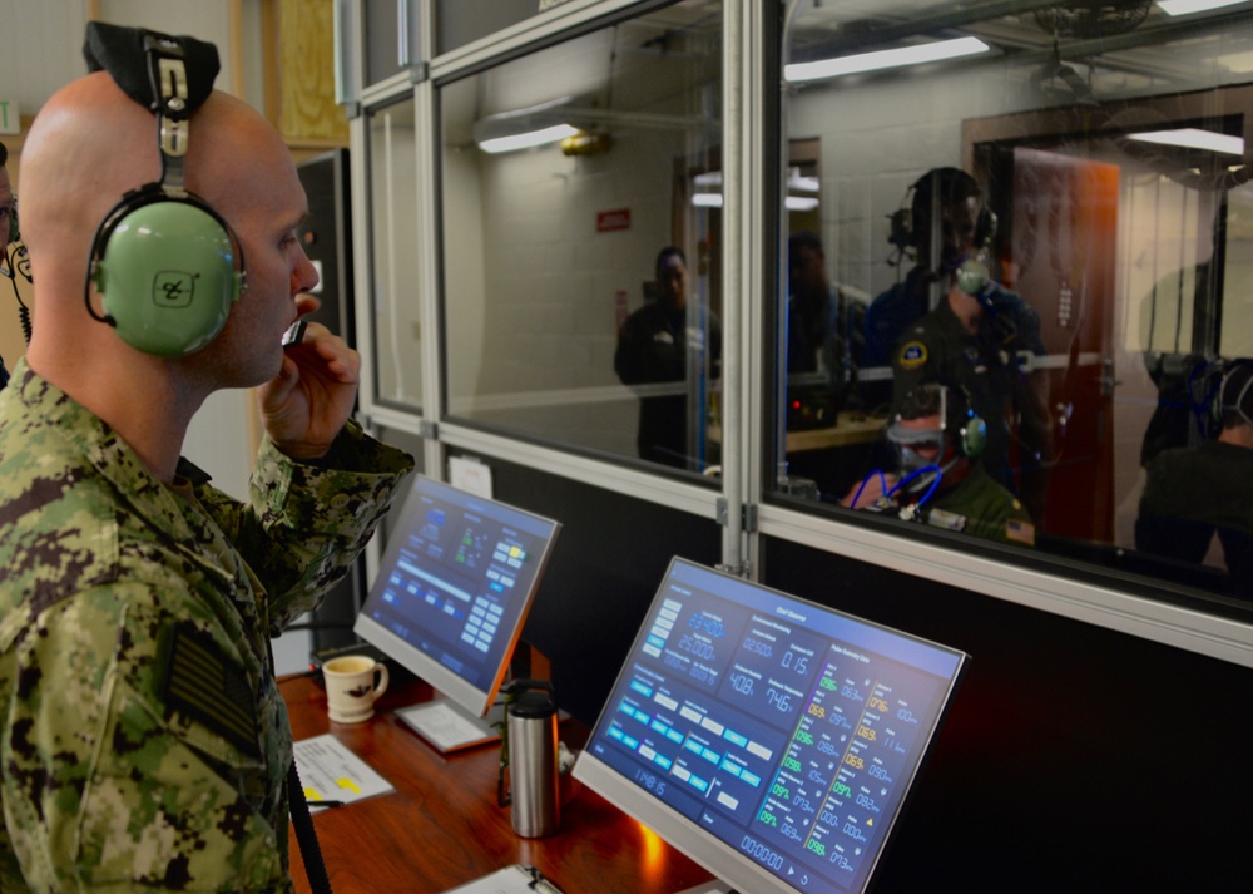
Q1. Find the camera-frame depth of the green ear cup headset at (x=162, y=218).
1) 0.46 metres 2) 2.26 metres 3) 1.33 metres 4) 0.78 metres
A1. 3

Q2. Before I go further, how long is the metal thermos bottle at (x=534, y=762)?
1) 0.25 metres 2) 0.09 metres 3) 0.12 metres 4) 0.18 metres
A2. 4

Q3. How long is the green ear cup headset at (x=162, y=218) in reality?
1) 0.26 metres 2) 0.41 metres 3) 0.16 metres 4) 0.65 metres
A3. 1

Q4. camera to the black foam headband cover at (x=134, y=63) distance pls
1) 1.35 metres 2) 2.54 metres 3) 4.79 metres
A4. 1

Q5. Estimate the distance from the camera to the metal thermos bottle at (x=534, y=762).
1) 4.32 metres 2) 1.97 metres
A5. 2

